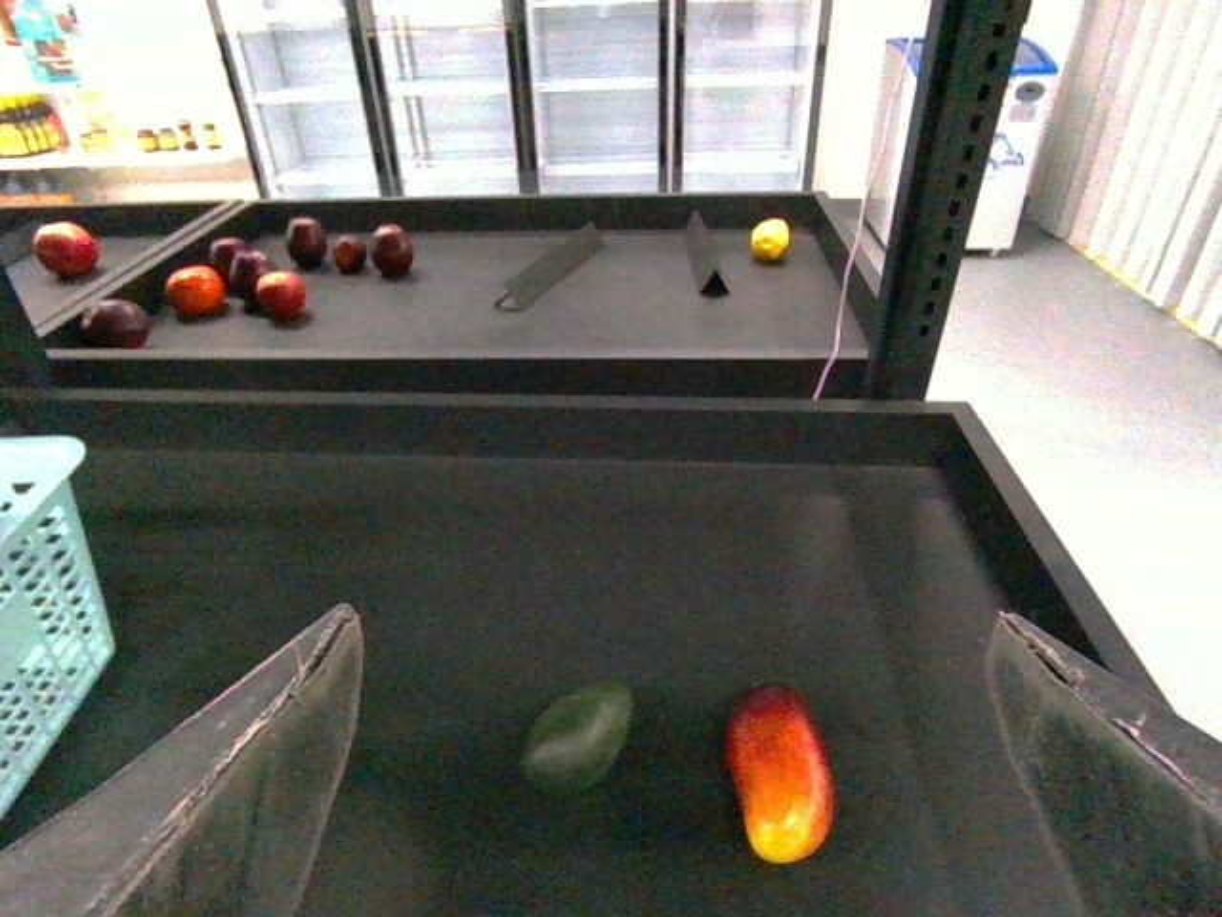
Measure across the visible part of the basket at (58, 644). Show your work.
Actual size ~ 21.9 cm
Edge pixels: (57, 438), (57, 738)
Size in the image = 738 - 438 = 300 px
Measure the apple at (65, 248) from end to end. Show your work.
Actual size ~ 9.8 cm
Edge pixels: (46, 268), (84, 230)
Size in the image = sqrt((84 - 46)**2 + (268 - 230)**2) = 54 px
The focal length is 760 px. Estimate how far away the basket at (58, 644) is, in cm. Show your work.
Depth = focal length * actual size / size in the image = 760 * 21.9 / 300 = 55.5 cm
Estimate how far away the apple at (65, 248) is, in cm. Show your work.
Depth = focal length * actual size / size in the image = 760 * 9.8 / 54 = 137.9 cm
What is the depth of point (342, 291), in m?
1.33
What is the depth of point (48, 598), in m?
0.53
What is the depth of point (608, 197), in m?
1.55
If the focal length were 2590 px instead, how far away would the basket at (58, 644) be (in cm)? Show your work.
Depth = focal length * actual size / size in the image = 2590 * 21.9 / 300 = 189.1 cm
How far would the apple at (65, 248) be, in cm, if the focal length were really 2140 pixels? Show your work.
Depth = focal length * actual size / size in the image = 2140 * 9.8 / 54 = 388.4 cm
